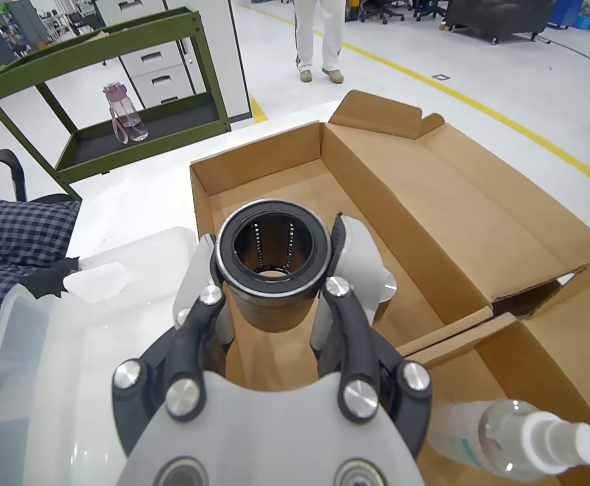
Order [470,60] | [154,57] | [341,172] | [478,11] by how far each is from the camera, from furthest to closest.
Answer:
[478,11] → [470,60] → [154,57] → [341,172]

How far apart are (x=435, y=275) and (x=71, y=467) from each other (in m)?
0.40

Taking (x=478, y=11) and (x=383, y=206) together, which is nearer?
(x=383, y=206)

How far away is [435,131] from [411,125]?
5.7cm

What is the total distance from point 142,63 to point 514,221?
1931mm

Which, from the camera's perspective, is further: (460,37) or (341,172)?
(460,37)

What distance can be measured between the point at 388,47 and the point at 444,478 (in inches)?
135.45

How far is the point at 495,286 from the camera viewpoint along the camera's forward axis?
7.58 inches

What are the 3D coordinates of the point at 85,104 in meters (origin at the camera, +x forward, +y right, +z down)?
(2.293, -2.288, -1.507)

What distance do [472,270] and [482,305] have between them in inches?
1.13

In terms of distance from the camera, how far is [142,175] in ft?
1.47

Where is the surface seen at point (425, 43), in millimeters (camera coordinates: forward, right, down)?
(2526, 1492, -2269)

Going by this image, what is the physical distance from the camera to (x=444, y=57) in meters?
2.24

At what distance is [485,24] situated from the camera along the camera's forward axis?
240.2 centimetres

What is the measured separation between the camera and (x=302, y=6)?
65.97 inches

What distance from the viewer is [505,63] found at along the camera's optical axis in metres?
2.09

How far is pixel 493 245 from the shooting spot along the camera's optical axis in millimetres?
236

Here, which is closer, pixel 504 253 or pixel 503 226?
pixel 504 253

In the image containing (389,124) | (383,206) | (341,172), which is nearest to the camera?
(383,206)

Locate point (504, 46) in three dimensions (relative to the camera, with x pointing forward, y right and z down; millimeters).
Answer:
(2405, 2358, -2190)

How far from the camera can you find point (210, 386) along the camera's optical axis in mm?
60

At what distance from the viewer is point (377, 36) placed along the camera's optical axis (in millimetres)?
2786

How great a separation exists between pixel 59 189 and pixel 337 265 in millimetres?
2199
